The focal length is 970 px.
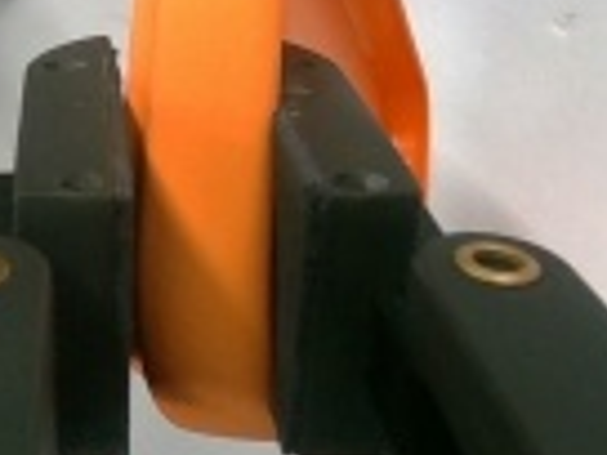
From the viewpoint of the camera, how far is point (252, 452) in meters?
0.261

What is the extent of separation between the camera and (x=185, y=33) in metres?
0.076

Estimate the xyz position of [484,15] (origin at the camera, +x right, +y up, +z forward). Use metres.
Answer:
(0.046, 0.056, 0.263)

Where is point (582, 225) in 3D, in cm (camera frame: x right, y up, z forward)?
(6.1, 0.1, 23.8)

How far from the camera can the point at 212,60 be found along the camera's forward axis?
7.6 cm

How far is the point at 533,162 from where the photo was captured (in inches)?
9.70

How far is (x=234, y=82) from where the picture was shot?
0.248 feet

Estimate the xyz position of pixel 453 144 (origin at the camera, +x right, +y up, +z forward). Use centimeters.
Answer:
(3.6, 2.1, 25.7)

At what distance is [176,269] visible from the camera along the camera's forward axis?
0.255 feet

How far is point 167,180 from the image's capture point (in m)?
0.075

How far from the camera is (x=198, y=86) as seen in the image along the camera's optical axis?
75mm

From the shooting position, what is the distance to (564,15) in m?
0.252
